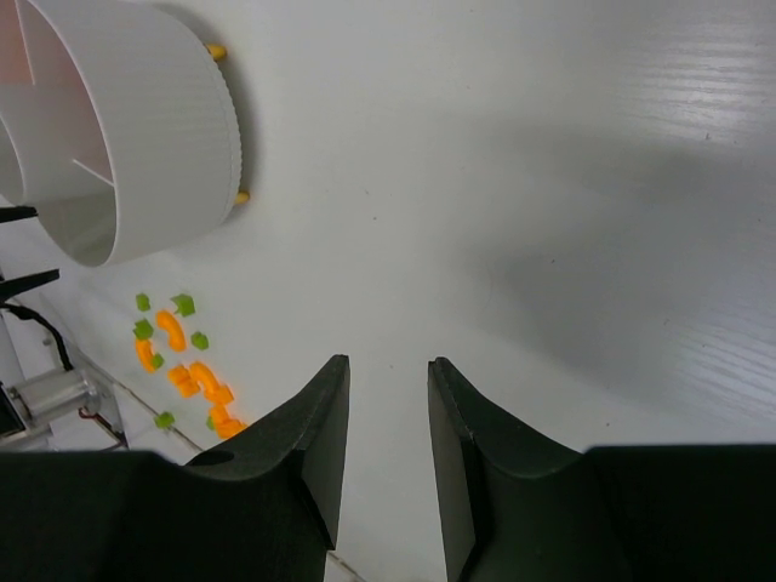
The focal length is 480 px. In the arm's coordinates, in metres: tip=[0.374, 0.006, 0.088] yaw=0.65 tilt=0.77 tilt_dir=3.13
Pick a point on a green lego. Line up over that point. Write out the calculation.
Green lego: pixel (184, 303)
Going straight down, the gripper lands at: (521, 272)
Error right in the image ≈ -0.298 m
Error up in the image ≈ -0.093 m
Image right, in the arm's axes = (cos(yaw), sin(yaw)) = (cos(0.65), sin(0.65)) = (0.796, 0.605)
Image up, in the arm's axes = (-sin(yaw), cos(yaw)) = (-0.605, 0.796)
Move = error right * image right + error up * image up = -0.298 * (0.796, 0.605) + (-0.093) * (-0.605, 0.796) = (-0.181, -0.254) m
New position = tip + move = (0.374, 0.006) + (-0.181, -0.254) = (0.193, -0.248) m
Length of the move = sqrt((-0.181)^2 + (-0.254)^2) = 0.312 m
Lined up before moving (within 0.02 m)? 0.312 >= 0.02, so no
